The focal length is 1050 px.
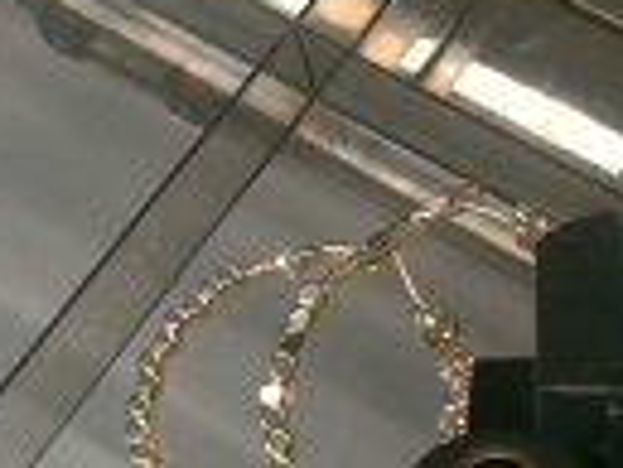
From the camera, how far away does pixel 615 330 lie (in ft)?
0.266

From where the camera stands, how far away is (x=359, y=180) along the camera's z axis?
18.7 centimetres

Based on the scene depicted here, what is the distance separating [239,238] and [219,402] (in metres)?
0.029

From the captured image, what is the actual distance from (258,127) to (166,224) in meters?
0.024

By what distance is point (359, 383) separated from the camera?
17.0cm

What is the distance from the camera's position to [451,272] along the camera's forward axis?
0.177m

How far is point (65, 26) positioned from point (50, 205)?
1.45 inches

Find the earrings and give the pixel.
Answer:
[277, 402]

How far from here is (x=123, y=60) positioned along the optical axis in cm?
20.3

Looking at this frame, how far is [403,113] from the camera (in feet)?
0.632

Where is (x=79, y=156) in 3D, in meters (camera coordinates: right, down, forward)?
(-0.039, -0.013, 0.195)

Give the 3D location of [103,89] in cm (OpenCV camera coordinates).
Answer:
(-3.6, -2.6, 20.0)

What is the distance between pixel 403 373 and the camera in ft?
0.558

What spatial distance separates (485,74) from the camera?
0.194m

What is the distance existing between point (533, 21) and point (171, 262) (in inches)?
3.16
